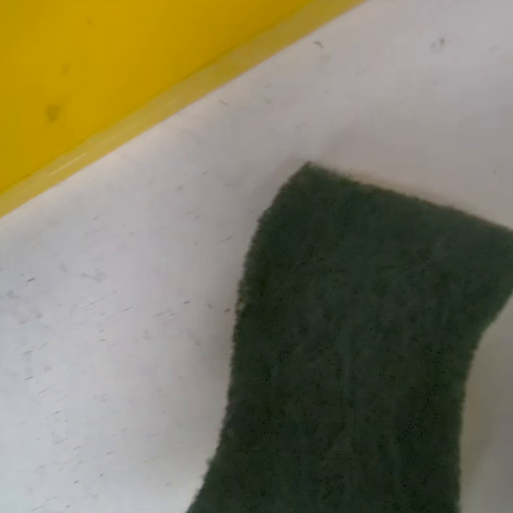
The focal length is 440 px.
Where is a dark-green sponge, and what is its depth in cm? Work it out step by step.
Position in the image: (377, 283)
Opposite edges: (229, 386), (458, 458)
Apparent size = sqrt((458 - 229)**2 + (458 - 386)**2) = 240 px
Real size ~ 6.4 cm
Depth = focal length * real size / apparent size = 440 * 6.4 / 240 = 11.7 cm
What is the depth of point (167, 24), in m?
0.152
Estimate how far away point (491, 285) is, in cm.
10.8
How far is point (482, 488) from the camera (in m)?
0.127
